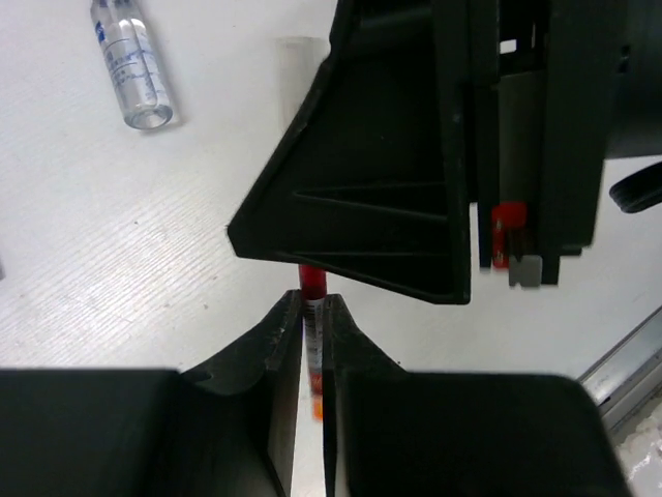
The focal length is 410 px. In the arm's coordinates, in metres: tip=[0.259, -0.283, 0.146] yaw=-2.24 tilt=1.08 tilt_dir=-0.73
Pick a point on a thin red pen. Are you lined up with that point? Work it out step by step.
Thin red pen: pixel (311, 283)
Where the gripper would land if it went straight down: (312, 300)
Error right in the image ≈ 0.000 m
Error up in the image ≈ 0.006 m
Image right, in the arm's axes = (cos(yaw), sin(yaw)) = (cos(-2.24), sin(-2.24)) = (-0.620, -0.784)
Image up, in the arm's axes = (-sin(yaw), cos(yaw)) = (0.784, -0.620)
Move = error right * image right + error up * image up = 0.000 * (-0.620, -0.784) + 0.006 * (0.784, -0.620) = (0.005, -0.004) m
Goal = tip + move = (0.259, -0.283) + (0.005, -0.004) = (0.264, -0.287) m
Distance to move = sqrt(0.005^2 + (-0.004)^2) = 0.006 m
Lined up (within 0.02 m)? 0.006 < 0.02, so yes
